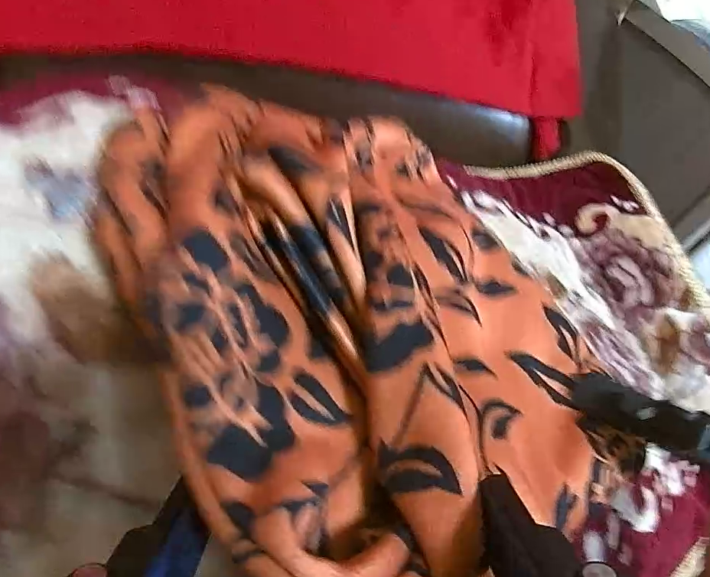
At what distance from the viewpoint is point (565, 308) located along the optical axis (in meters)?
0.38

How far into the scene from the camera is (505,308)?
200 mm

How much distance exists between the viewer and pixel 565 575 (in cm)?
6.9

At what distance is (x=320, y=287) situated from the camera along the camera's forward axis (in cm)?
14.0

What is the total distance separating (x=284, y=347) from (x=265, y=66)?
0.36 meters

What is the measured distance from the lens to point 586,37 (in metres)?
0.69

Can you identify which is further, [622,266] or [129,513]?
[622,266]

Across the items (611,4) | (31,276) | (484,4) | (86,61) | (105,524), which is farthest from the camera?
(611,4)

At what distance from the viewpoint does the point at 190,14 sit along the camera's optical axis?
0.35 metres

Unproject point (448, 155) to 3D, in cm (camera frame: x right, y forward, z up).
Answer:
(11.1, 54.1, 16.0)

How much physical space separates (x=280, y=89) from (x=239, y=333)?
0.36m

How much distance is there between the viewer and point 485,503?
101 mm

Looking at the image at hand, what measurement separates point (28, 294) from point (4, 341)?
24 millimetres

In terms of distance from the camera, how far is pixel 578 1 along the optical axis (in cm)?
64.1

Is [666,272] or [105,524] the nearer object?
[105,524]

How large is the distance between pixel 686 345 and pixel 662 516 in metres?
0.23

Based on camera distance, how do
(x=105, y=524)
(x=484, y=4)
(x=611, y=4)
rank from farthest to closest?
(x=611, y=4) > (x=484, y=4) > (x=105, y=524)

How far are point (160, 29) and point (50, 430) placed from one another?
1.191 feet

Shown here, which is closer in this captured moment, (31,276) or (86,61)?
(31,276)

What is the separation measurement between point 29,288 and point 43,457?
7.2 cm

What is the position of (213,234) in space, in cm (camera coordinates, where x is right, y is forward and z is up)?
(-4.2, 13.6, 1.7)

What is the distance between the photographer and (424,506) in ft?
0.33

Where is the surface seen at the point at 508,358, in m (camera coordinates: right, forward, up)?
(0.061, 0.178, -0.027)
